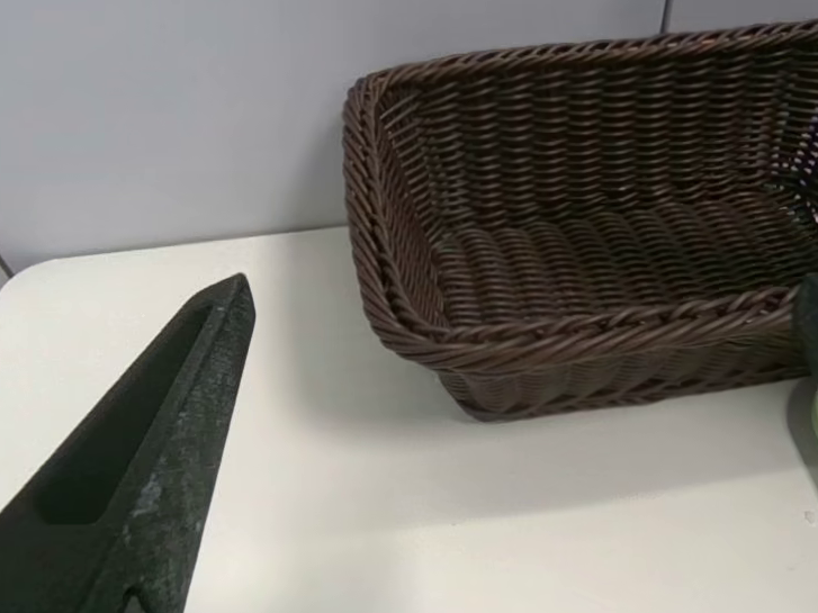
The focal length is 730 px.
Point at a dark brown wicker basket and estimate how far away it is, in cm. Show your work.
Location: (701, 221)
Opposite edges: (696, 32), (741, 386)
Size in the image = √((741 − 696)² + (386 − 32)²) = 357 px
True size ≈ 19.0 cm
Depth = focal length × true size ÷ size in the image = 730 × 19.0 ÷ 357 = 38.9 cm
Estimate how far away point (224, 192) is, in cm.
43.1
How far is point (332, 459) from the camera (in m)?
0.346
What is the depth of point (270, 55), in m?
0.375
